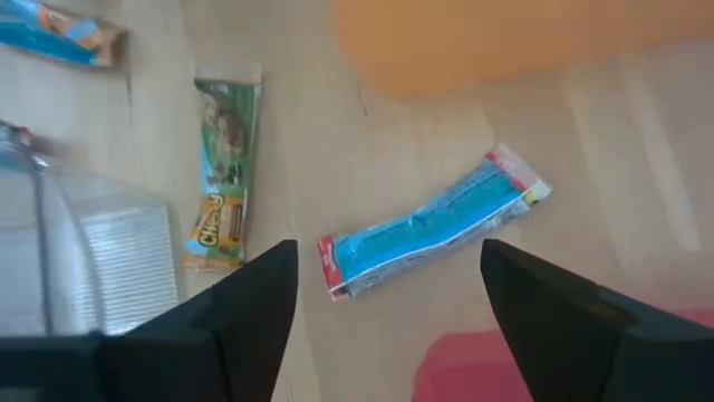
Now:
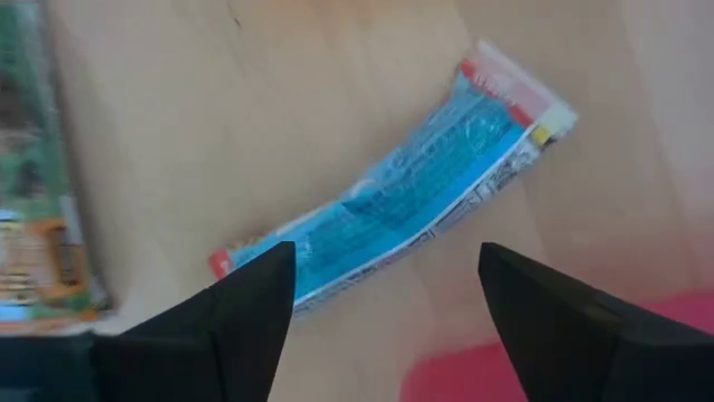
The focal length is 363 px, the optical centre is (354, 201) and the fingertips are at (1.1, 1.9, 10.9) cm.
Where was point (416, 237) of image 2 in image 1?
[451, 240]
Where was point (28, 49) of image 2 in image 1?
[252, 108]
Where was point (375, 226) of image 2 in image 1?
[428, 229]
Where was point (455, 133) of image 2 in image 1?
[480, 187]
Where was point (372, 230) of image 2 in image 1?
[426, 231]
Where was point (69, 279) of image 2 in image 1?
[234, 237]
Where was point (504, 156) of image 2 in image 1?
[508, 204]
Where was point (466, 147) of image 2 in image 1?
[486, 195]
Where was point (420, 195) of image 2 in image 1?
[456, 216]
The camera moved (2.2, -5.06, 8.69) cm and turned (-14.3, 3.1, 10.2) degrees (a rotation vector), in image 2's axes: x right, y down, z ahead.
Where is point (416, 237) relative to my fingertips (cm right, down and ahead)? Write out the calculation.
Match in image 1: (451, 240)
Lens distortion: small
Without the rotation = (451, 240) rotated by (14.3, -3.1, -10.2) degrees = (428, 133)
Parallax in y = 133 - 237 = -104 px
Pixels from centre = 133 - 201 = -68 px
Depth = (focal length * move down - pixels from centre * move ahead) / parallax = (363 * (-5.06) - (-68) * 8.69) / (-104) = (-1836.78 - (-590.92)) / (-104) = -1245.86 / (-104) = 12.0 cm
Right of the camera = (x - centre x) * depth / focal length = (416 - 354) * 12.0 / 363 = 2.0 cm
Down from the camera = (y - centre y) * depth / focal length = (237 - 201) * 12.0 / 363 = 1.2 cm
Offset = (right, down, depth) - fingertips = (2.0, 1.2, 12.0) - (1.1, 1.9, 10.9) = (0.9, -0.7, 1.1) cm
Between the fingers? maybe
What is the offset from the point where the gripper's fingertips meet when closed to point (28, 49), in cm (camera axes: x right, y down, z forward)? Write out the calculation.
Match in image 1: (252, 108)
Lens distortion: small
Without the rotation = (252, 108) rotated by (14.3, -3.1, -10.2) degrees = (194, 25)
Parallax in x = 194 - 28 = 166 px
Pixels from centre = 194 - 354 = -160 px
Depth = (focal length * move right - pixels from centre * move ahead) / parallax = (363 * 2.2 - (-160) * 8.69) / 166 = (798.6 - (-1390.4)) / 166 = 2189 / 166 = 13.2 cm
Right of the camera: about -12.0 cm
Down from the camera: about -5.6 cm
Offset = (right, down, depth) - fingertips = (-12.0, -5.6, 13.2) - (1.1, 1.9, 10.9) = (-13.1, -7.5, 2.3) cm
Between the fingers? no
